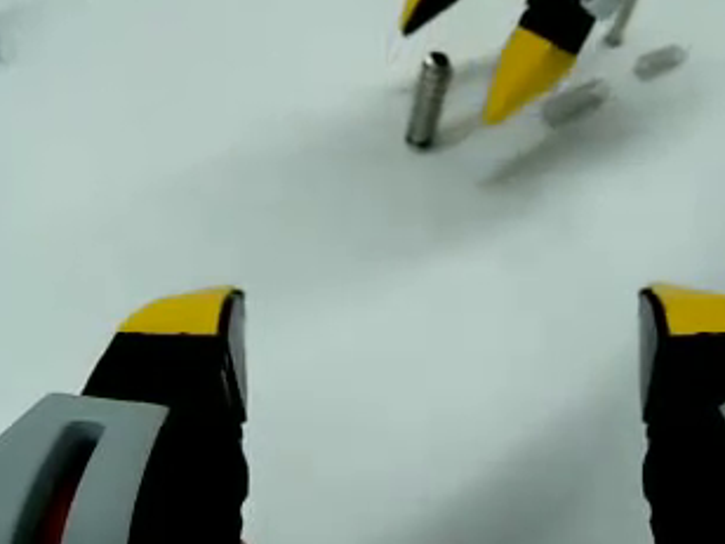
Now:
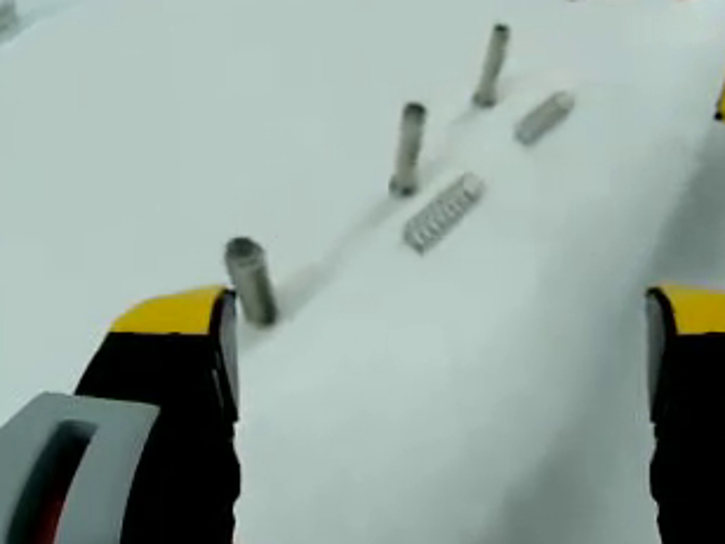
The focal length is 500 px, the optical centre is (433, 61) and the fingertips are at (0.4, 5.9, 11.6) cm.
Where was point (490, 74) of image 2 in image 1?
[625, 13]
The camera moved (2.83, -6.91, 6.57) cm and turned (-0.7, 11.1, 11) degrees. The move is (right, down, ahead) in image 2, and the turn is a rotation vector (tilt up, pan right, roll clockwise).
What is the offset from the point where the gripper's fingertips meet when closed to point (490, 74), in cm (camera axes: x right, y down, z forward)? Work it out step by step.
Match in image 1: (625, 13)
Lens distortion: small
Corrected for the turn = (625, 13) rotated by (0.7, -11.1, -11) degrees = (509, -16)
Parallax in y = -16 - 74 = -90 px
Pixels from centre = -16 - 61 = -77 px
Depth = (focal length · move down - pixels from centre · move ahead) / parallax = (500 · (-6.91) - (-77) · 6.57) / (-90) = (-3455 - (-505.89)) / (-90) = -2949.11 / (-90) = 32.8 cm
Right of the camera = (x - centre x) · depth / focal length = (490 - 433) · 32.8 / 500 = 3.7 cm
Down from the camera = (y - centre y) · depth / focal length = (74 - 61) · 32.8 / 500 = 0.9 cm
From the fingertips = (right, down, depth) - fingertips = (3.7, 0.9, 32.8) - (0.4, 5.9, 11.6) = (3.3, -5.0, 21.2) cm
Would the fingertips close on that exact spot? no
